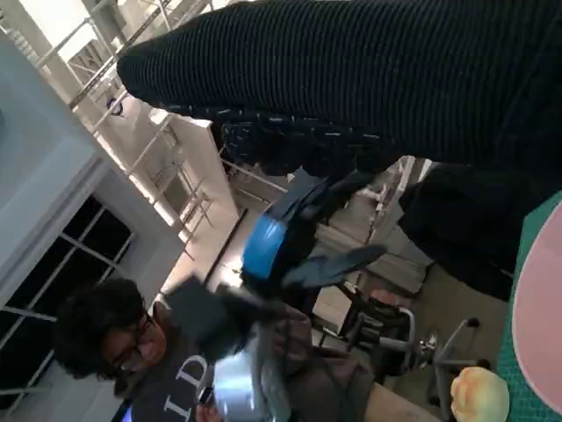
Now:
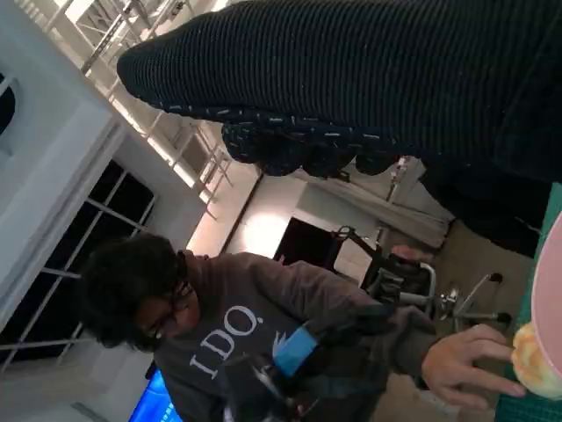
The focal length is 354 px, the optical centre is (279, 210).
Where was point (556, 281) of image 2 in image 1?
[531, 308]
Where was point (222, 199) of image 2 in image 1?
[201, 239]
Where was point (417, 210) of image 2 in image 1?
[395, 255]
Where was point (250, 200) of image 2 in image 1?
[230, 240]
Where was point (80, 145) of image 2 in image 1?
[59, 178]
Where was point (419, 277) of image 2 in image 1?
[398, 321]
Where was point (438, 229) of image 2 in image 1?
[416, 273]
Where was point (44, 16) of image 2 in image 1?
[36, 53]
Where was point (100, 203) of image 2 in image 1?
[74, 239]
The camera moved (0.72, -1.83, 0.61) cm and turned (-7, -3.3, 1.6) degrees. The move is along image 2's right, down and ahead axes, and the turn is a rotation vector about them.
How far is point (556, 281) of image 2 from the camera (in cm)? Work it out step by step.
Same point in image 1: (531, 308)
Lens distortion: small
Without the rotation = (531, 308) rotated by (7, 3.3, -1.6) degrees = (558, 259)
Disparity in y = 259 - 281 = -22 px
Pixels from centre = 259 - 210 = 49 px
Depth = (focal length * move down - pixels from centre * move ahead) / disparity = (354 * (-1.83) - 49 * 0.61) / (-22) = (-647.82 - 29.89) / (-22) = -677.71 / (-22) = 30.8 cm
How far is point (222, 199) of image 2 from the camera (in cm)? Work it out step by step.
Same point in image 1: (201, 239)
Lens distortion: small
Without the rotation = (201, 239) rotated by (7, 3.3, -1.6) degrees = (223, 197)
Disparity in y = 197 - 199 = -2 px, too small to triangulate
Depth: about 490.6 cm
